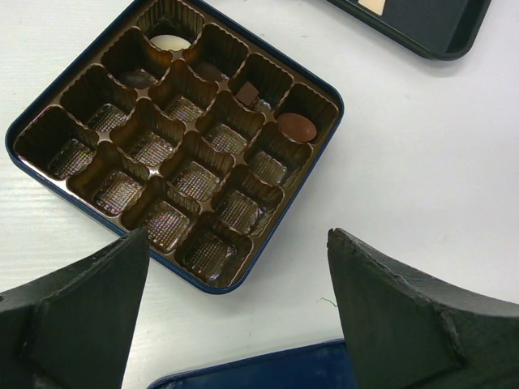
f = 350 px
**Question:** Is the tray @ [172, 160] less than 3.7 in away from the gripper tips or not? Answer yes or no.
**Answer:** No.

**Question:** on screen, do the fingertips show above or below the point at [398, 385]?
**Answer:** Above.

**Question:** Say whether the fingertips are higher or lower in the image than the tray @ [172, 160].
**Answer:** Lower.

